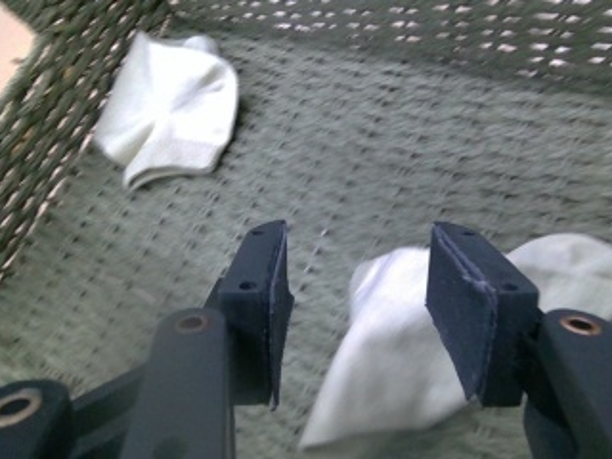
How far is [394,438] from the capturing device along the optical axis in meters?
0.171

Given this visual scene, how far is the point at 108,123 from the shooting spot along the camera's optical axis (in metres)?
0.275

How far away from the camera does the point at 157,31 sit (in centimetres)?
31.0

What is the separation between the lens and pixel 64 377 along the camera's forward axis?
237 mm

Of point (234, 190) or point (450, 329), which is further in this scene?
point (234, 190)

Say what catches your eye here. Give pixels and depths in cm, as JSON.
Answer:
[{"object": "crumpled white cotton sock", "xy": [396, 352], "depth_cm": 15.7}]

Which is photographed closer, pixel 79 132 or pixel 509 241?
pixel 509 241

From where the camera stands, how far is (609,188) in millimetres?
187

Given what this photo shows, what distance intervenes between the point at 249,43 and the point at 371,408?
0.243m

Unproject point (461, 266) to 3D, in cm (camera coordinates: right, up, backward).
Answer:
(3.2, -0.8, -8.4)

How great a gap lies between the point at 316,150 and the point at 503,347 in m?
0.184

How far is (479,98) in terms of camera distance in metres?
0.222

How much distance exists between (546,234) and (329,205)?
10.7 centimetres

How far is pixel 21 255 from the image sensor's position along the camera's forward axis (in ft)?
0.902

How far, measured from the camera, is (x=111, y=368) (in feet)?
0.754

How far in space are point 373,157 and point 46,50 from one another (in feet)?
0.660

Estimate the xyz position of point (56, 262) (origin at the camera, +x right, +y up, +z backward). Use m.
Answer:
(-0.156, -0.021, -0.266)

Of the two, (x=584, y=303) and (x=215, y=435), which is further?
(x=584, y=303)
